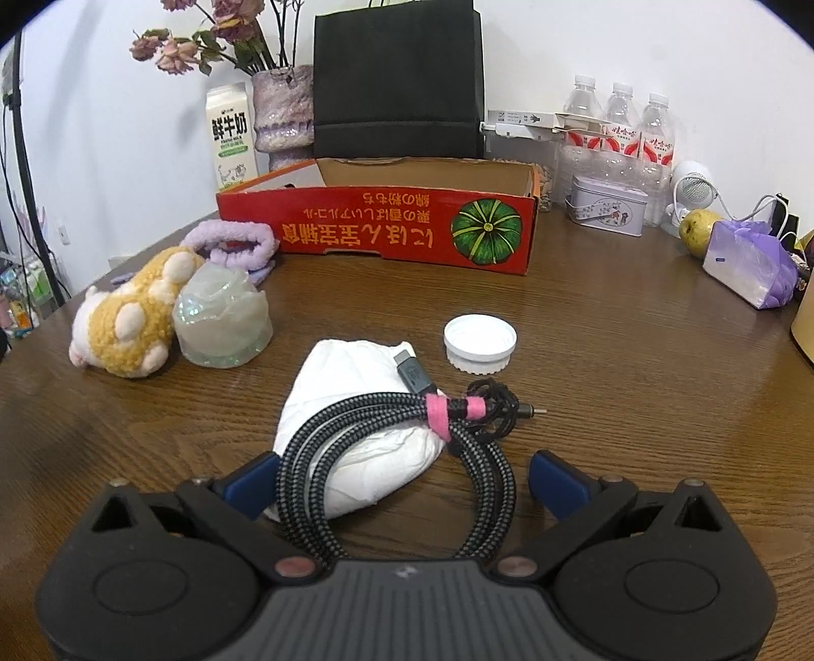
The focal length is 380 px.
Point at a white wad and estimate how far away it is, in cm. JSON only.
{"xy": [339, 366], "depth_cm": 19.8}
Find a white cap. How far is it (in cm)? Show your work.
Pixel: (479, 343)
Edge pixels: (444, 344), (516, 344)
Apparent span = 516 - 444 = 72 px
Physical span ≈ 4.0 cm
Depth = focal length * physical span / apparent span = 380 * 4.0 / 72 = 21.1 cm
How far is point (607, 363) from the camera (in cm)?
21.6
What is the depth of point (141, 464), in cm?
15.7
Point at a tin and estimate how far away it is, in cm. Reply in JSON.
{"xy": [607, 210], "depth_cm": 42.7}
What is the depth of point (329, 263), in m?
0.340
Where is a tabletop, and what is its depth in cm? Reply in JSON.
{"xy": [635, 366], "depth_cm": 21.3}
